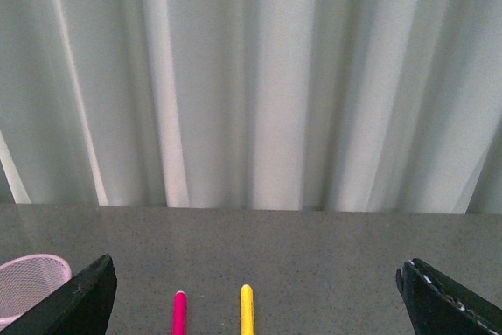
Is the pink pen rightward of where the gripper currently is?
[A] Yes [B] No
[B] No
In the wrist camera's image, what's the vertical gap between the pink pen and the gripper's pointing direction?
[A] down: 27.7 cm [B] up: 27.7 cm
[A] down: 27.7 cm
